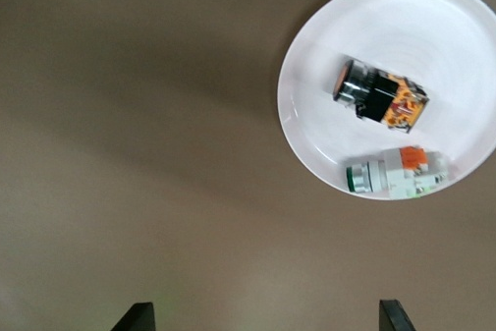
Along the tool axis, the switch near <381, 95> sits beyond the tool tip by 131 millimeters.
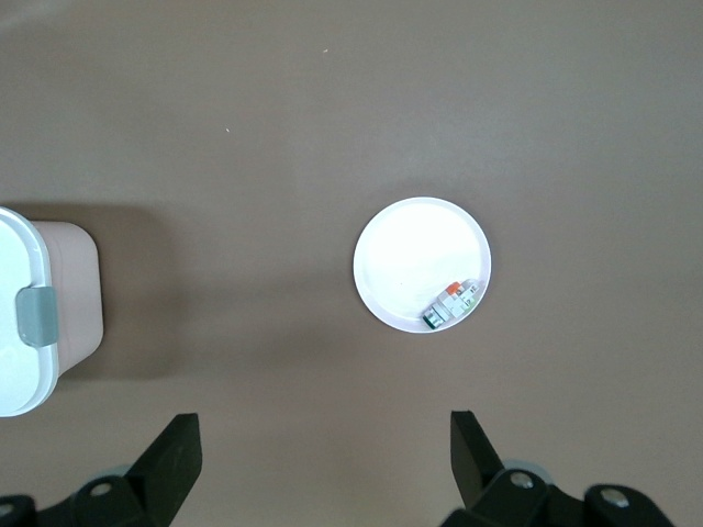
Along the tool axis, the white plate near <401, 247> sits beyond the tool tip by 424 millimeters.
